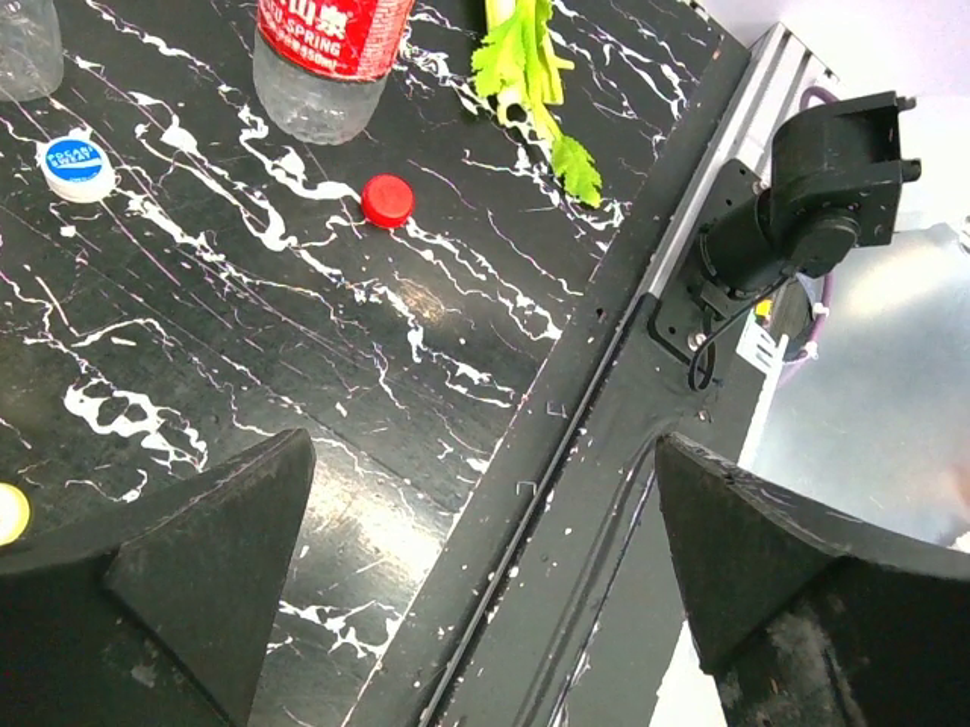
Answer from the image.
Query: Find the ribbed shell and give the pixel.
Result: Ribbed shell not visible
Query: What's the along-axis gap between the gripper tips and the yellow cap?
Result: 0.034 m
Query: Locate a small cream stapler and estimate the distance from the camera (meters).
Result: No small cream stapler in view
